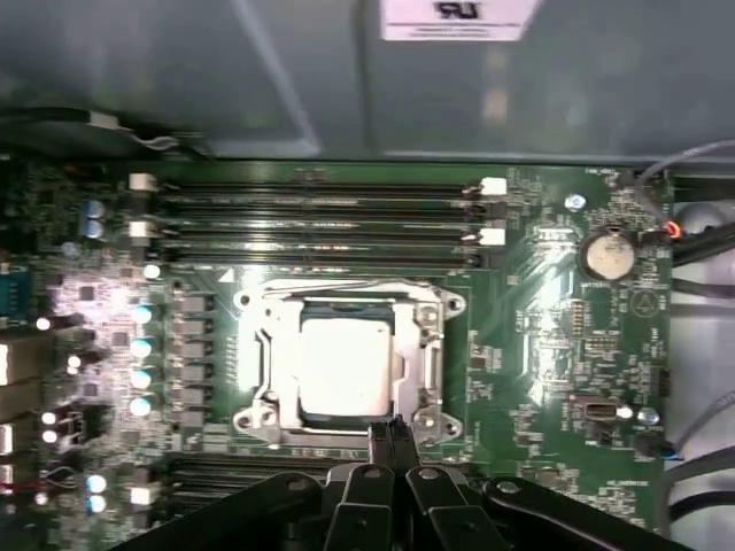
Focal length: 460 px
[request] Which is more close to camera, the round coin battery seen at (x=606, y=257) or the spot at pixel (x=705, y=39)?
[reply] Should be the spot at pixel (x=705, y=39).
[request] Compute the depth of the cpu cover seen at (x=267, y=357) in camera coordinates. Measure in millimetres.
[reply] It's roughly 201 millimetres from the lens.
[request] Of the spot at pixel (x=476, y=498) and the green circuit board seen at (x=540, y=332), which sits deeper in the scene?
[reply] It would be the green circuit board seen at (x=540, y=332).
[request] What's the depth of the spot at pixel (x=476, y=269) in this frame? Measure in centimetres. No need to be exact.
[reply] It's about 20 centimetres away.
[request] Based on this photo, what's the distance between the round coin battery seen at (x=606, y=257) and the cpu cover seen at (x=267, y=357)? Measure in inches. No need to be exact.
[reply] I'd say 6 inches.
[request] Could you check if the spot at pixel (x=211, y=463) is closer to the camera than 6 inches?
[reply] No.
